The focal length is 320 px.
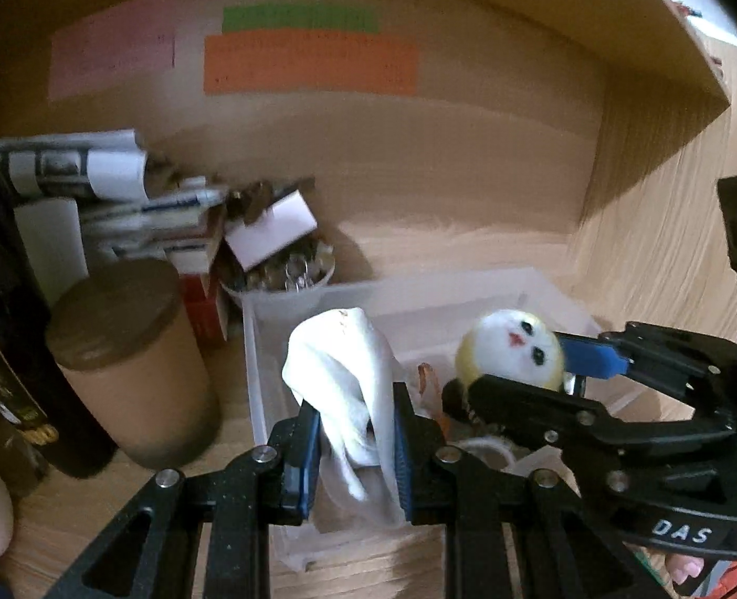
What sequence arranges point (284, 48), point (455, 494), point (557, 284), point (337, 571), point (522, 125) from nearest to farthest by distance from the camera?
point (455, 494), point (337, 571), point (284, 48), point (522, 125), point (557, 284)

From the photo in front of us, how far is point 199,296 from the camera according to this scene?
223mm

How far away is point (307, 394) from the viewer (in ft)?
0.323

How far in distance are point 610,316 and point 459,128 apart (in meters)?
0.321

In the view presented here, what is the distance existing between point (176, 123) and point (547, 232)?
497 mm

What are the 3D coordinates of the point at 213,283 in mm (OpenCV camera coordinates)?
(-125, -14, 241)

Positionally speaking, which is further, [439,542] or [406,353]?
[406,353]

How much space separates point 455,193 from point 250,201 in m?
0.237

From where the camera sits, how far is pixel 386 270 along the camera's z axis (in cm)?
38.9

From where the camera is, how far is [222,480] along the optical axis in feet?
0.199

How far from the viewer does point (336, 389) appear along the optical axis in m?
0.095

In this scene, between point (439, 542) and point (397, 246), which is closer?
point (439, 542)

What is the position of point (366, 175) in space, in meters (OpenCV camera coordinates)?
(-0.001, -0.128, 0.318)

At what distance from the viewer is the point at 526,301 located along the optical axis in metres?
0.288

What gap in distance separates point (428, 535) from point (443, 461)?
5.09 inches

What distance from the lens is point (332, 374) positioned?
9.7 cm

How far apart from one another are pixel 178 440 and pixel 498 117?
0.429 metres

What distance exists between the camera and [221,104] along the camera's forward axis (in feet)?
0.764

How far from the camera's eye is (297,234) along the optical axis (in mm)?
255

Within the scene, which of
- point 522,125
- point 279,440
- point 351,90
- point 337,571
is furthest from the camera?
point 522,125

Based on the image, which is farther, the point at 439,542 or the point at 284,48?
the point at 284,48

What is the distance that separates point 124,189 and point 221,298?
12.8cm

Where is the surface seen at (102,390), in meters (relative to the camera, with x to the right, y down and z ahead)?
(-0.126, 0.042, 0.110)
